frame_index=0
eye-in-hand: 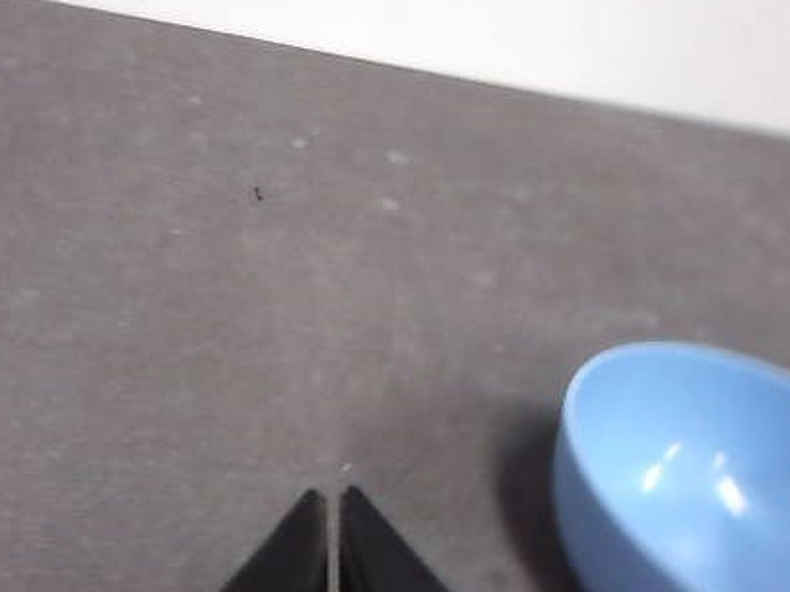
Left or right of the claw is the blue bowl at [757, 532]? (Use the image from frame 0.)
right
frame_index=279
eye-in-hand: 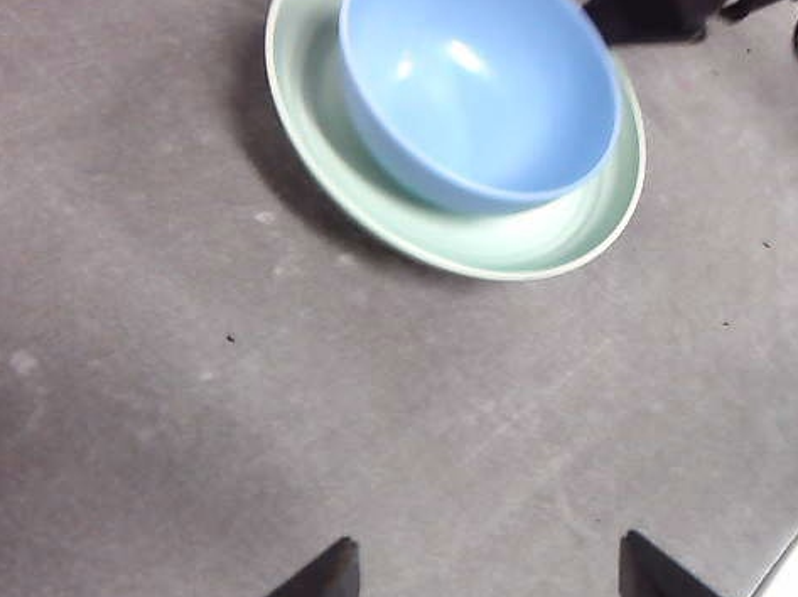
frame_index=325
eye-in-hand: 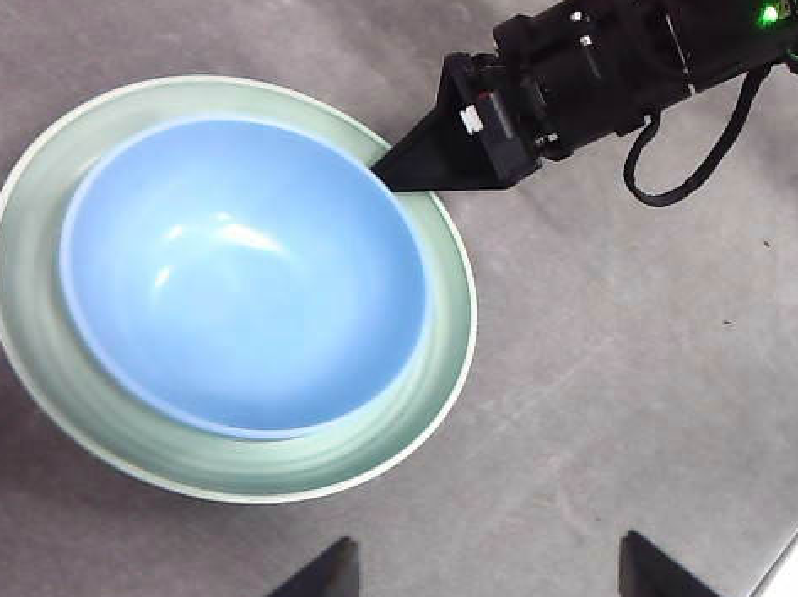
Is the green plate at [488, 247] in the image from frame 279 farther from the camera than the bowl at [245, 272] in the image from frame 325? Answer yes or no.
yes
